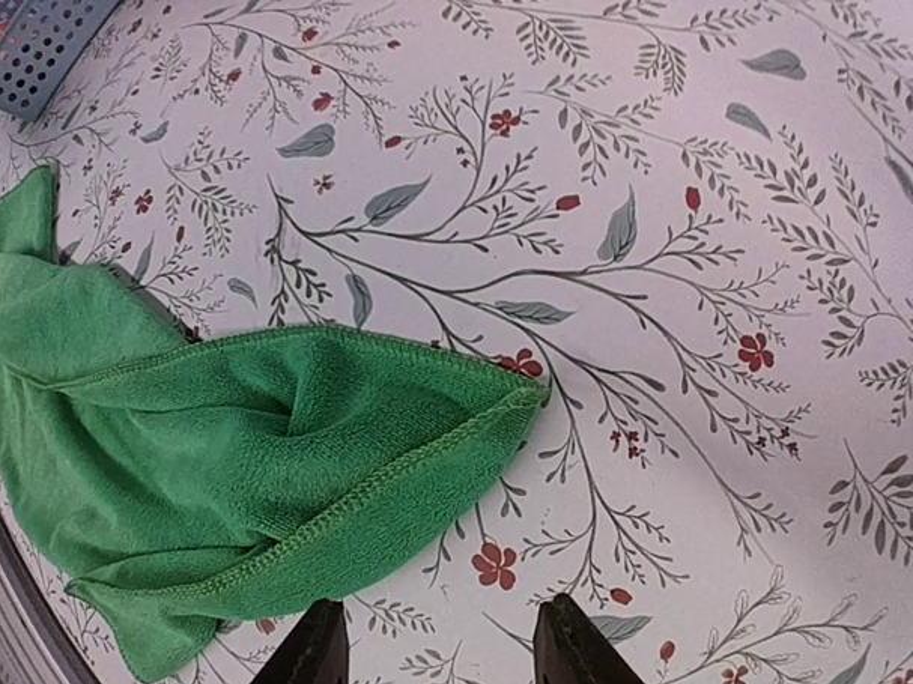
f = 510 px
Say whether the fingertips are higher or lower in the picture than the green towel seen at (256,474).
The fingertips are lower in the picture.
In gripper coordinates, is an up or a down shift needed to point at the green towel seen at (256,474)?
Move down.
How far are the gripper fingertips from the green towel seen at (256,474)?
About 11.7 centimeters from the green towel.
